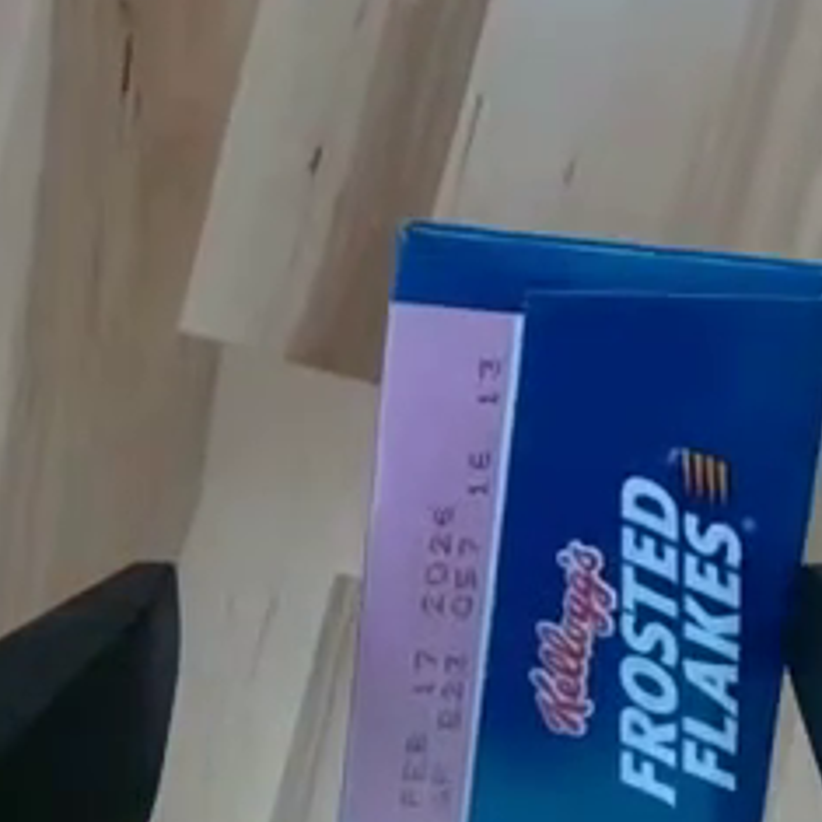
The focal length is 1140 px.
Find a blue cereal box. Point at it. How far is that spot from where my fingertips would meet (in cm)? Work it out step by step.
Where the fingertips would meet: at (500, 620), depth ≈ 11.0 cm
Blue cereal box: at (599, 624), depth ≈ 10.6 cm
Forward = object depth - fingertip depth = 10.6 - 11.0 = -0.4 cm
Right of the fingertips ≈ 0.9 cm
Down from the fingertips ≈ 0.0 cm
Distance = sqrt(forward^2 + right^2 + down^2) = sqrt((-0.4)^2 + 0.9^2 + 0.0^2) = 1.0 cm
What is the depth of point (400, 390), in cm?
10.6
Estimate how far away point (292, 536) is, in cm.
23.5
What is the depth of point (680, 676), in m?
0.11
